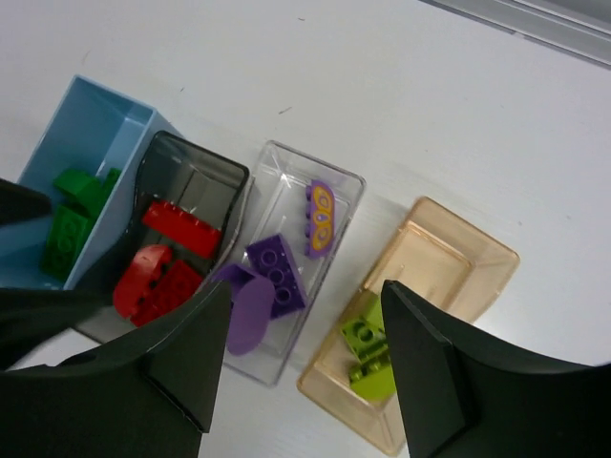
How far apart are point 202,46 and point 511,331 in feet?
1.249

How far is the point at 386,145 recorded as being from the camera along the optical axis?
13.26 inches

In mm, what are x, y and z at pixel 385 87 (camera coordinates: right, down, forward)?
(67, -135, 344)

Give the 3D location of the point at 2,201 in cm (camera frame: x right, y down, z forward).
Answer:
(-15.5, -1.6, 18.5)

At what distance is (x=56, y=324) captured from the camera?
0.540 ft

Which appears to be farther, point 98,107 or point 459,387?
point 98,107

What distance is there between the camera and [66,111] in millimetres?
287

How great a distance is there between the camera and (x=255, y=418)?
31.2cm

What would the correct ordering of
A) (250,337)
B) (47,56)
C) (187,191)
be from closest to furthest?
(250,337)
(187,191)
(47,56)

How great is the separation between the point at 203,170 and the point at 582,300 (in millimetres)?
345

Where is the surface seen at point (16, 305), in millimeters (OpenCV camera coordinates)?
(-112, 27, 141)

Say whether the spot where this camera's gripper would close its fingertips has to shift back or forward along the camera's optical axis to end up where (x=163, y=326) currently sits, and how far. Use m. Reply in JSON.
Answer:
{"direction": "back", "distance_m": 0.054}

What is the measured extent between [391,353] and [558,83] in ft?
1.084

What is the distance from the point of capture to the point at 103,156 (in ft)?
1.131

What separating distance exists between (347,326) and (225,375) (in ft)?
0.374

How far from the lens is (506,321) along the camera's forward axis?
1.020 ft

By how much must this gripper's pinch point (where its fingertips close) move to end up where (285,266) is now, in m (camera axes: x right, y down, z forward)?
(-0.019, 0.005, 0.155)

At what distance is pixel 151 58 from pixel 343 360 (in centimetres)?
33.4

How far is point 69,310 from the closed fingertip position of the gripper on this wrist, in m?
0.106

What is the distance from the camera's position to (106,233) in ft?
0.919

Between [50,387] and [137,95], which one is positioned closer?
[50,387]

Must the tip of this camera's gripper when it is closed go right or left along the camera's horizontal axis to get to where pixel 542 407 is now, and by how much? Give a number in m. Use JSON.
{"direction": "right", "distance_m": 0.034}

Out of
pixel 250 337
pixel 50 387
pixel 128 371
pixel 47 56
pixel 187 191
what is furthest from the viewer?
pixel 47 56

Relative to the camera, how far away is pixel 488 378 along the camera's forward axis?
6.3cm

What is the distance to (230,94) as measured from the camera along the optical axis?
352 mm

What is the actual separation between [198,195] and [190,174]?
0.021 m

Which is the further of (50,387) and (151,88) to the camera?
(151,88)
